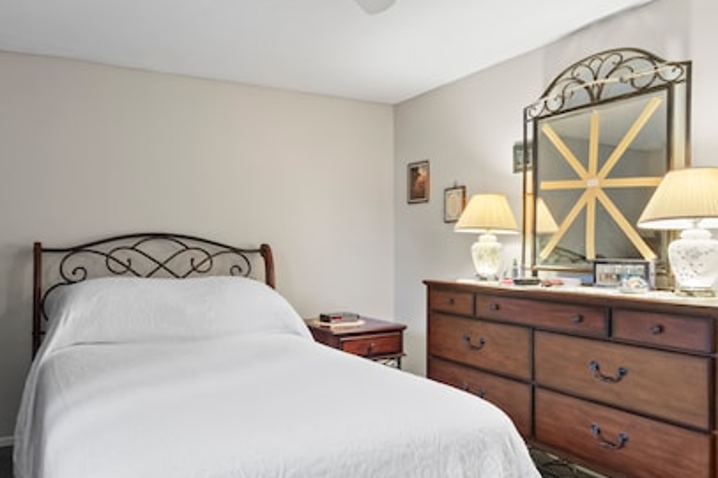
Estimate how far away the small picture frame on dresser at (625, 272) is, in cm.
259.6
